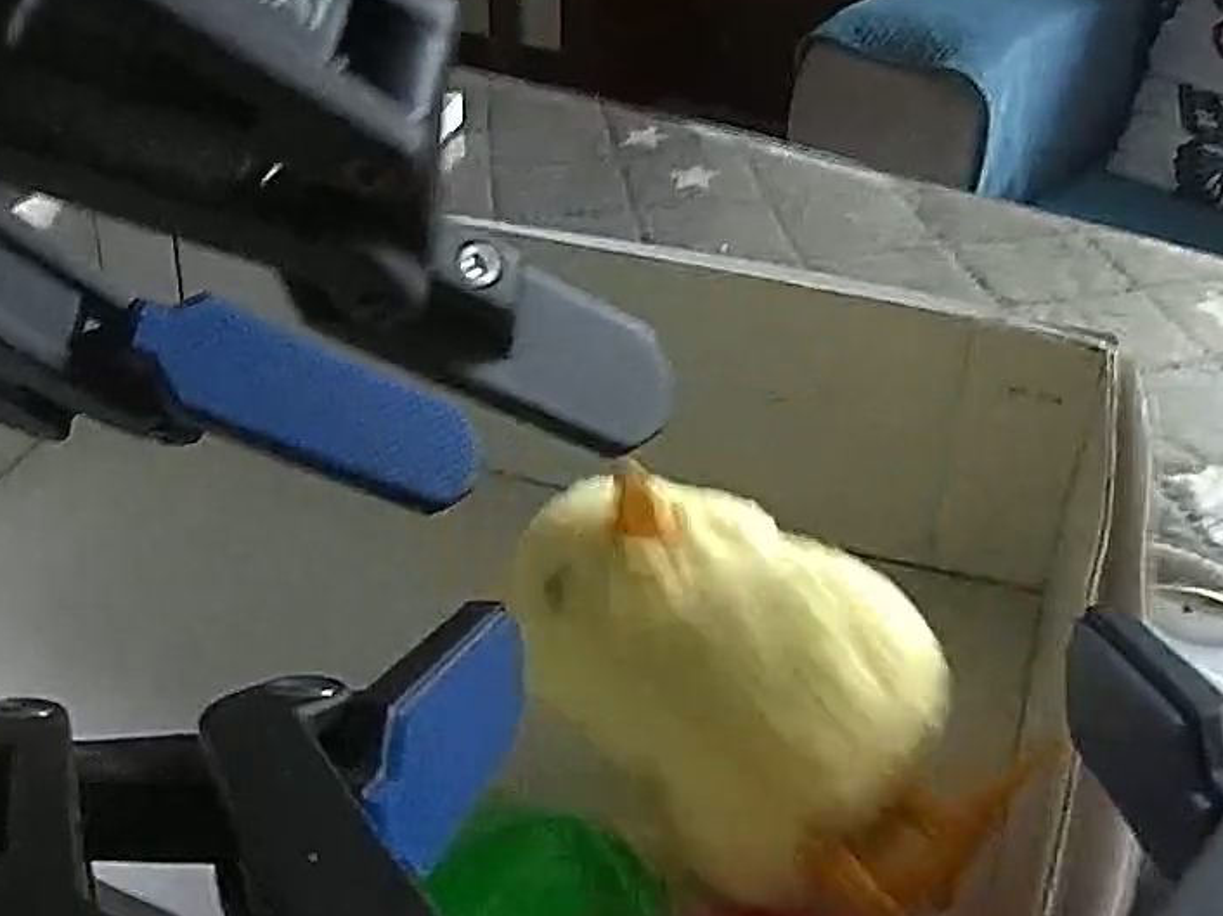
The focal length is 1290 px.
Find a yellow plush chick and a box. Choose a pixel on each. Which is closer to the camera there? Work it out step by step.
Yellow plush chick: at (730, 660), depth ≈ 18.6 cm
Box: at (115, 574), depth ≈ 27.4 cm
Comparison: 18.6 < 27.4
Closer: yellow plush chick
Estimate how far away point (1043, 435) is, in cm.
27.6
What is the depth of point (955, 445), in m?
0.284
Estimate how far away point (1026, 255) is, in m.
0.474
